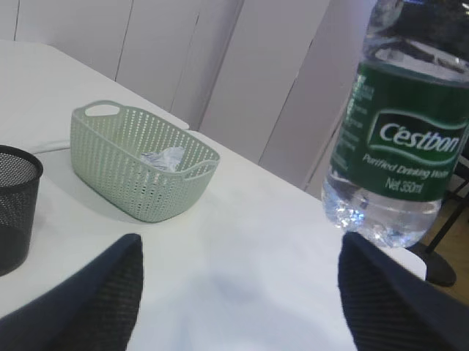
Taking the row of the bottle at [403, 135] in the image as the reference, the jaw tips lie below it.
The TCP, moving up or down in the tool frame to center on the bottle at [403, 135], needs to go 3 cm up.
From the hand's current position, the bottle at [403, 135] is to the right.
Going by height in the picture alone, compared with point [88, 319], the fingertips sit higher.
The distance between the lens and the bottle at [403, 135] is 16 cm.
